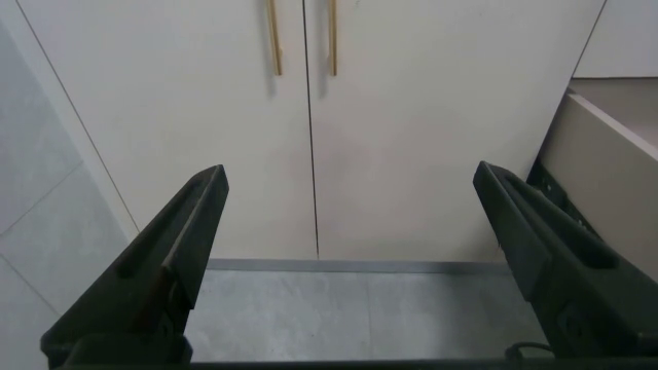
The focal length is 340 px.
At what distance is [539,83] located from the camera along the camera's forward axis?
46.6 centimetres

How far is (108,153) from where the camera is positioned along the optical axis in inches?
21.90

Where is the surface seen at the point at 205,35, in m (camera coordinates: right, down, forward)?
(-0.160, -0.198, 0.435)

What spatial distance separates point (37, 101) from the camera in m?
0.478

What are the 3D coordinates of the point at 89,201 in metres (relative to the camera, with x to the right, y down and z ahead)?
(-0.419, 0.024, 0.588)

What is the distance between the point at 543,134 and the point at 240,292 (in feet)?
2.291

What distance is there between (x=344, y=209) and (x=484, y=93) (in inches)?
11.91

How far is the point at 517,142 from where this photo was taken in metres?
0.528

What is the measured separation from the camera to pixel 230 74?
468 millimetres

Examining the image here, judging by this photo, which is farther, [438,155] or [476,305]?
[476,305]

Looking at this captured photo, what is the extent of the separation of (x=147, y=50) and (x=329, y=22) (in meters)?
0.248

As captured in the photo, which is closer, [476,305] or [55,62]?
[55,62]

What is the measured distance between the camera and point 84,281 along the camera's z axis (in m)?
0.595

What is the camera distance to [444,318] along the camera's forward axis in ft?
2.438

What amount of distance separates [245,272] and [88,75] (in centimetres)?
53.4

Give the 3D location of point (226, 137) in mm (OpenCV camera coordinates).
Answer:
(-161, -81, 535)

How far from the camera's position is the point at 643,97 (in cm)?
48.7

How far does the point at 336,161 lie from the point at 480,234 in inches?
13.10

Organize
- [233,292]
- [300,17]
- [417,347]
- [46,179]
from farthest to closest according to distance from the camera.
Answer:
[233,292] > [417,347] > [46,179] > [300,17]

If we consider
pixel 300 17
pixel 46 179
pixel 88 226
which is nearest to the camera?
pixel 300 17

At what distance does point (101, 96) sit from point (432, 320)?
0.748 metres

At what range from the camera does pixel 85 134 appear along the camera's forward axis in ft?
1.751

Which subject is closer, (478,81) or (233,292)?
(478,81)
